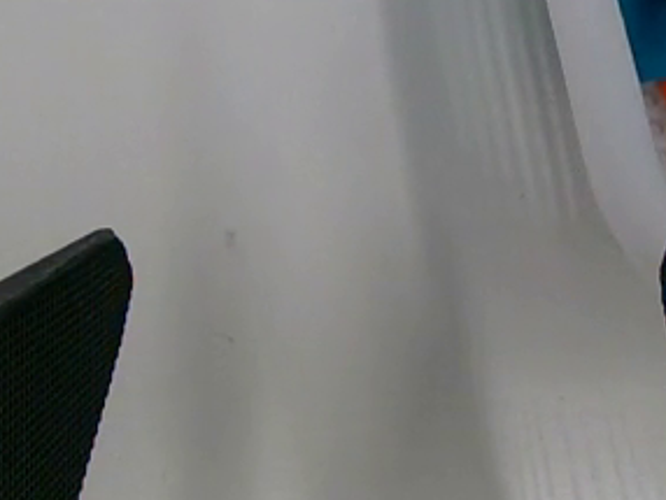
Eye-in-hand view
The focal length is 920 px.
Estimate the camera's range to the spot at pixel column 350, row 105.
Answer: Approx. 11 in.
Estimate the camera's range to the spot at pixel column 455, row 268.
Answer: Approx. 10 in.
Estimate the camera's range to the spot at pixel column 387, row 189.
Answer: Approx. 11 in.
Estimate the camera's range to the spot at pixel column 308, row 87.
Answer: Approx. 11 in.
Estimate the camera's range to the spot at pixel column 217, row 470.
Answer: Approx. 10 in.
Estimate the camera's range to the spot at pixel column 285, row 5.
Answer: Approx. 11 in.
